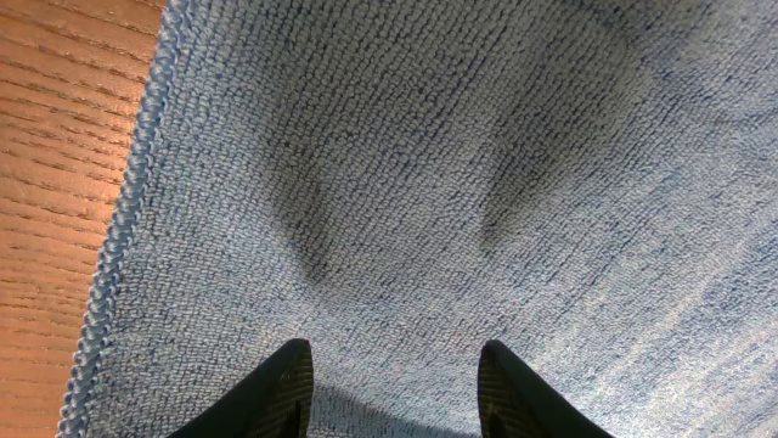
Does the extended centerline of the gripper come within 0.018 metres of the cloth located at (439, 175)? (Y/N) N.
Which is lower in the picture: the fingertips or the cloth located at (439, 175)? The fingertips.
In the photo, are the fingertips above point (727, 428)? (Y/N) Y.
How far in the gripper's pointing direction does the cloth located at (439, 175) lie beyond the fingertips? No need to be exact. Roughly 0.02 metres.
